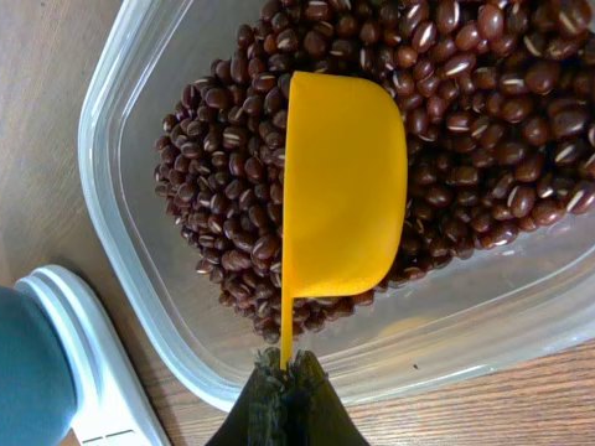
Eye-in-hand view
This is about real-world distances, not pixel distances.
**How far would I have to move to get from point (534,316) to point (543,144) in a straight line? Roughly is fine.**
Roughly 44 mm.

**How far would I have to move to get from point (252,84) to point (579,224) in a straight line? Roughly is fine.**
Roughly 106 mm.

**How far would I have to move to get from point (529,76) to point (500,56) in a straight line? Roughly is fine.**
Roughly 9 mm.

